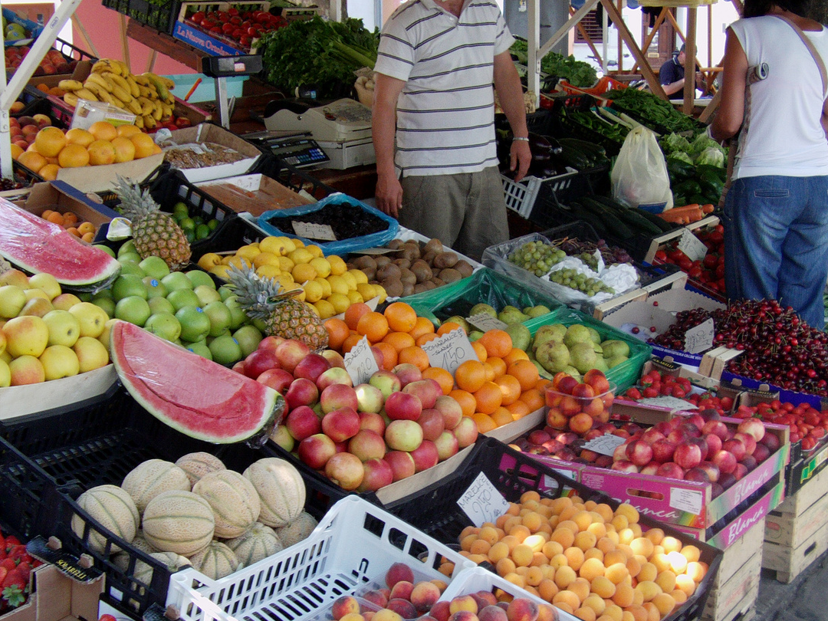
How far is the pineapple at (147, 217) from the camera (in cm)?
343.3
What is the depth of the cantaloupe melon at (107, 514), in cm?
225.2
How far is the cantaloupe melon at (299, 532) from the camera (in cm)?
251.2
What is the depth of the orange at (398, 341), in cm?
326.6
